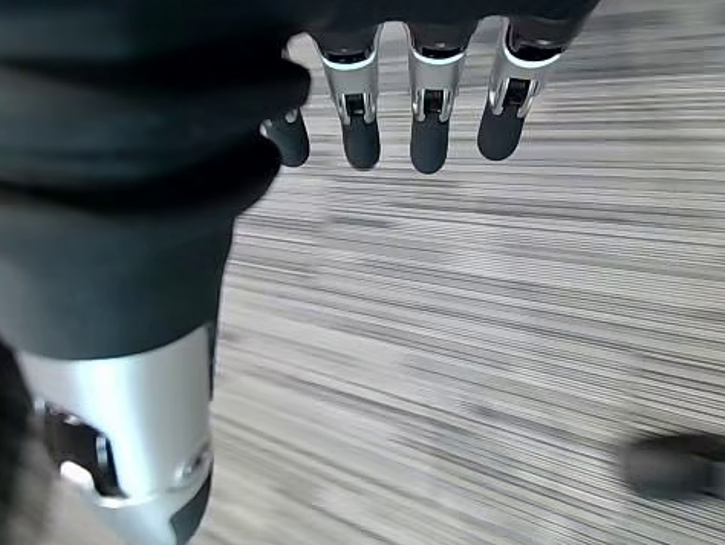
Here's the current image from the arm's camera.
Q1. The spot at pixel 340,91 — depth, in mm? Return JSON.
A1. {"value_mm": 150}

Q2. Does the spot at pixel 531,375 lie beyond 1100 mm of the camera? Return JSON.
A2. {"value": false}

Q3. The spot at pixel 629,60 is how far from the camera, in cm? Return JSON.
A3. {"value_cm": 53.6}

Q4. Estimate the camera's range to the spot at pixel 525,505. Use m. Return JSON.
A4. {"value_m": 0.534}

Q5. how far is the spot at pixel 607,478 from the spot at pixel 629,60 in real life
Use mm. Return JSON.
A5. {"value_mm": 461}

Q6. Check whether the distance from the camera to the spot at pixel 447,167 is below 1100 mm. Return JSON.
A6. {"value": true}

